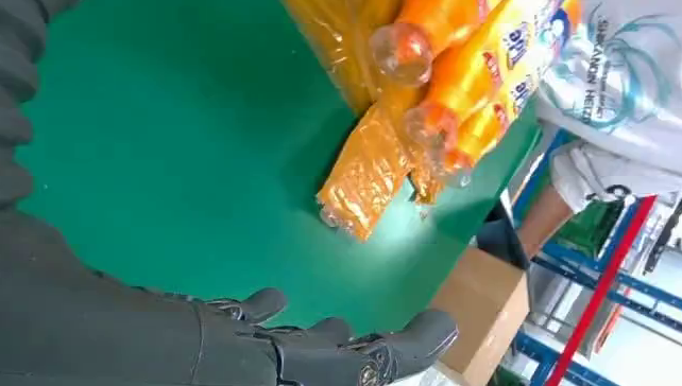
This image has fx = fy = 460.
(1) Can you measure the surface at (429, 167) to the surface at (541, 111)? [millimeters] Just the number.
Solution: 352
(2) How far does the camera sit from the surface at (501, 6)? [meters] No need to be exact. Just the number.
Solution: 0.47
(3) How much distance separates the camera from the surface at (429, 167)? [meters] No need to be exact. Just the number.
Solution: 0.60
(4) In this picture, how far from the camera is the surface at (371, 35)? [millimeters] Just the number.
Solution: 426
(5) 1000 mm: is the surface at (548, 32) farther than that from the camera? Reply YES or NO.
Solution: NO.
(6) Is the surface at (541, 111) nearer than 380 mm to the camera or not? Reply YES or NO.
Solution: NO.
